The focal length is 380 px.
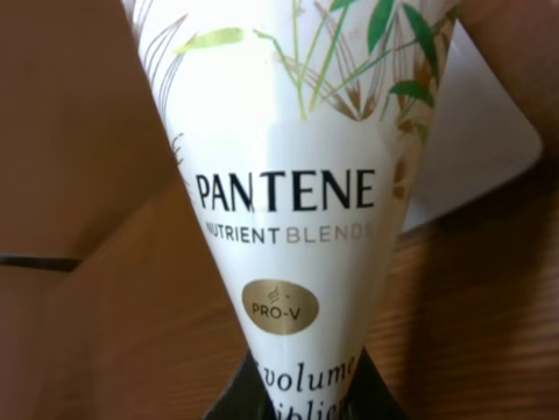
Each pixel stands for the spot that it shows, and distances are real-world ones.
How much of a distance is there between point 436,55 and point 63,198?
1.645 feet

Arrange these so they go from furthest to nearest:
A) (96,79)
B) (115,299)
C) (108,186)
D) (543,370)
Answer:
(115,299), (108,186), (96,79), (543,370)

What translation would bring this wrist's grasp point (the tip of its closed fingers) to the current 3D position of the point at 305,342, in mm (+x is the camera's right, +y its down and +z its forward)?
(-3, -14, -37)

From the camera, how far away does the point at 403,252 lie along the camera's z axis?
0.625ft

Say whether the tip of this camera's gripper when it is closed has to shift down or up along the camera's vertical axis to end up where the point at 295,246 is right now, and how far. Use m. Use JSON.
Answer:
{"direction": "up", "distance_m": 0.029}

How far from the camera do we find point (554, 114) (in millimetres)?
148

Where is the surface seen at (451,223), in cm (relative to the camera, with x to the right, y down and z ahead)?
(8.2, 0.6, 17.3)

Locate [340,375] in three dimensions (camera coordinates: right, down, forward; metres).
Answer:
(0.010, 0.027, 0.061)

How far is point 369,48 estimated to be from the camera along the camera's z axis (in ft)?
0.167

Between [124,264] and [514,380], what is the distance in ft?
1.506

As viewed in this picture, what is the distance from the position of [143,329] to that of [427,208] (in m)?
0.339

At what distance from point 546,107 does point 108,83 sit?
0.974 ft

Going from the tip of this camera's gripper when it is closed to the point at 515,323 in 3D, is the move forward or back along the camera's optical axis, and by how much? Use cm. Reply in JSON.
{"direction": "forward", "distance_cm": 5.0}

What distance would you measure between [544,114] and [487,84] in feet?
0.102

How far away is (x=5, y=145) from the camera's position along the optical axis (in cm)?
36.5

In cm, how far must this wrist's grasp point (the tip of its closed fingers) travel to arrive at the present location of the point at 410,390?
10.7

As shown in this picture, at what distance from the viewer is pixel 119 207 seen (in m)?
0.501

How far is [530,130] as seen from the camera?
6.06 inches

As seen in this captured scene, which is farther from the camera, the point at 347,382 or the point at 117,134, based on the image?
the point at 117,134

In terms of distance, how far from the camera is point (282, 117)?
0.170ft

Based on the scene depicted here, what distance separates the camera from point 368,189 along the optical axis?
0.179 ft

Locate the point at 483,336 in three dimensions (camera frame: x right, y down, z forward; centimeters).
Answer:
(8.6, 5.3, 15.2)

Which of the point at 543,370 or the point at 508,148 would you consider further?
the point at 508,148

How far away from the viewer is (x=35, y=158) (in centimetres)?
38.9

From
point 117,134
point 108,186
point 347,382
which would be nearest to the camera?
point 347,382

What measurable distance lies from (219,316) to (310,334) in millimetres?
263
